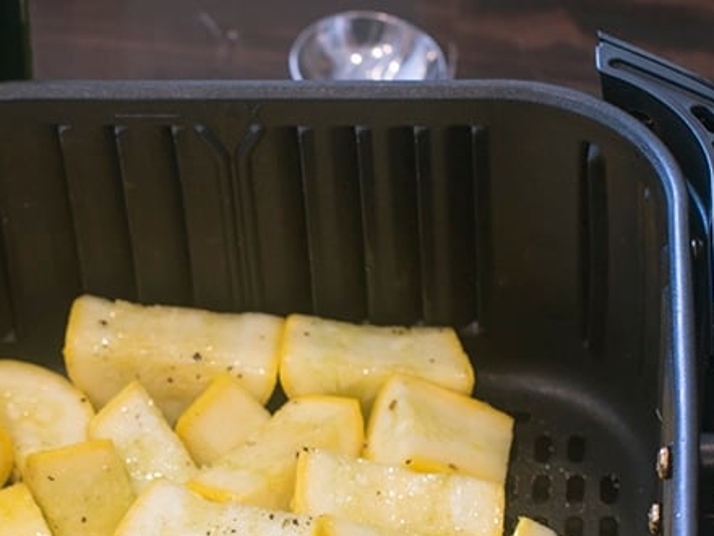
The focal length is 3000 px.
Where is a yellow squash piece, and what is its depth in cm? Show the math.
Pixel: (167, 350)
Endpoints: (64, 346), (278, 354)
Apparent span = √((278 − 64)² + (354 − 346)²) = 214 px
Real span ≈ 5.2 cm
Distance = focal length × real span ÷ apparent span = 3000 × 5.2 ÷ 214 = 72.9 cm
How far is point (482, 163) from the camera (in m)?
0.71
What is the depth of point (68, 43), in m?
0.85
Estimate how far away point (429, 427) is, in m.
0.71
